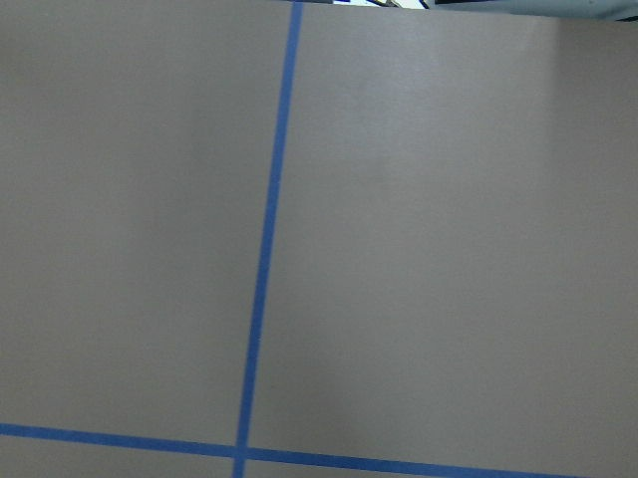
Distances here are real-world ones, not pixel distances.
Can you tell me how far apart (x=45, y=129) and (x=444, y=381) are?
0.42 meters

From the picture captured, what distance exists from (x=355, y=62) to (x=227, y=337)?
269 mm

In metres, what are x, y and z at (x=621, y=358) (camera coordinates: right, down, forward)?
(0.259, 0.104, 0.393)

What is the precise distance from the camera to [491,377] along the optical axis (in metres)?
0.40

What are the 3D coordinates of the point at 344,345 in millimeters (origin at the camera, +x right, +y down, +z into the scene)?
(22, 94, 400)

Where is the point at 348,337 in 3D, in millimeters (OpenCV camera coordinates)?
(25, 87, 400)

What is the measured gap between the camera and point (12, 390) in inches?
15.90

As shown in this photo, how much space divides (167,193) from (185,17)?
0.16m

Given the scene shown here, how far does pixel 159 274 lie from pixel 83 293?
70 millimetres

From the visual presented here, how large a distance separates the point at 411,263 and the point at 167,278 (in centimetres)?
21.4

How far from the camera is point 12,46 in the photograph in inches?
16.53

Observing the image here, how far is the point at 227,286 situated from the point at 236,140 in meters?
0.13

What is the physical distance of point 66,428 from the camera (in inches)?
15.79

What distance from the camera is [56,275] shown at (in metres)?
0.41

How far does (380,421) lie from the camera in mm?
396

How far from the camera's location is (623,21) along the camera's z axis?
16.26 inches

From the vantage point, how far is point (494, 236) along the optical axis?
0.40 m

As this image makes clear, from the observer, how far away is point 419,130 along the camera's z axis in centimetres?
40.7
